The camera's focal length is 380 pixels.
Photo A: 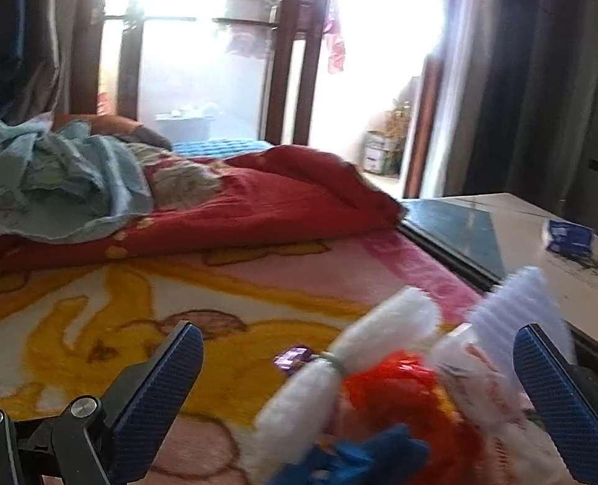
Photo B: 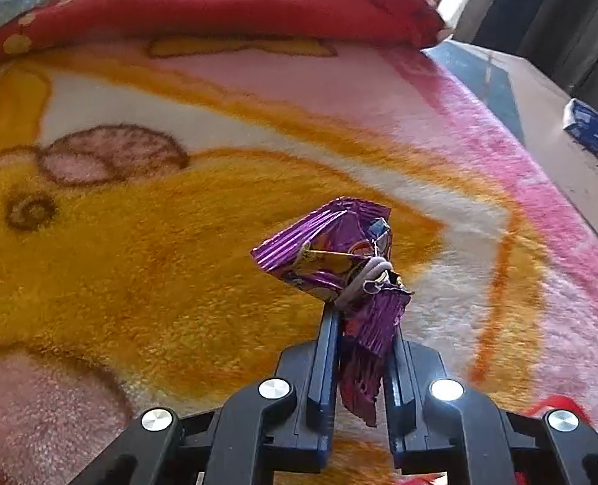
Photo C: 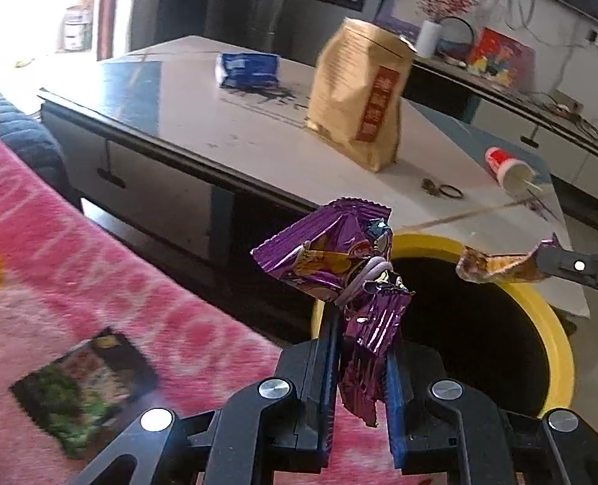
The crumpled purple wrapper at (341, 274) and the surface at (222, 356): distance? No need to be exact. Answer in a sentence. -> The distance of the crumpled purple wrapper at (341, 274) from the surface at (222, 356) is about 134 mm.
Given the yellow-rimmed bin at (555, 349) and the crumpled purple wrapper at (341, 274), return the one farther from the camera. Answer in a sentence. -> When the yellow-rimmed bin at (555, 349) and the crumpled purple wrapper at (341, 274) are compared by camera distance, the farther is the yellow-rimmed bin.
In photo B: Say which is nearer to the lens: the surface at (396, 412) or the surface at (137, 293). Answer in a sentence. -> For the surface at (396, 412) versus the surface at (137, 293), closer to the camera is the surface at (396, 412).
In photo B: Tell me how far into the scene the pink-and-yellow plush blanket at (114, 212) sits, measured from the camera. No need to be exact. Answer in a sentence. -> Measured from the camera, the pink-and-yellow plush blanket at (114, 212) is 153 mm away.
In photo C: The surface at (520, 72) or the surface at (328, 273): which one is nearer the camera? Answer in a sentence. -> Weighing the surface at (520, 72) against the surface at (328, 273) for camera distance, the nearer is the surface at (328, 273).
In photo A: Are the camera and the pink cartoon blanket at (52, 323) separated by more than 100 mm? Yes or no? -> Yes
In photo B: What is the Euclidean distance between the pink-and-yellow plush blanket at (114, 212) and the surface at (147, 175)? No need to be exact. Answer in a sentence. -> Between the pink-and-yellow plush blanket at (114, 212) and the surface at (147, 175), the distance is 26 mm.
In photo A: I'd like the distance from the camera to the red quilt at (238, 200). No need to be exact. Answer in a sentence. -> In camera coordinates, the red quilt at (238, 200) has a depth of 510 mm.
